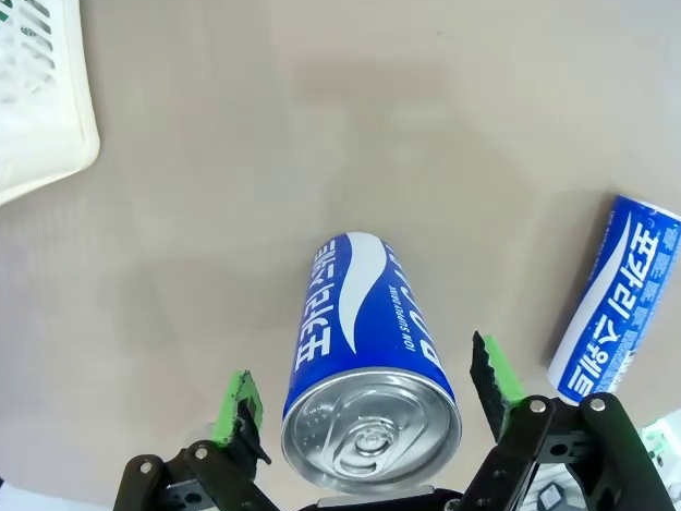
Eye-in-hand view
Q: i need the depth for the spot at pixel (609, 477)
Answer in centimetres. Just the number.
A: 7.0
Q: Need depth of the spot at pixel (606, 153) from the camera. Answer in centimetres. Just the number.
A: 20.2
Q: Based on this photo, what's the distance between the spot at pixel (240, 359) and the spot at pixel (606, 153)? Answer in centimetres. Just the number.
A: 27.0
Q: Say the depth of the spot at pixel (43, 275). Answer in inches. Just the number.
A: 9.0
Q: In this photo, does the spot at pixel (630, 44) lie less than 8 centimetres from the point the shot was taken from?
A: nope
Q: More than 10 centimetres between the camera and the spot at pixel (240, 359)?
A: yep
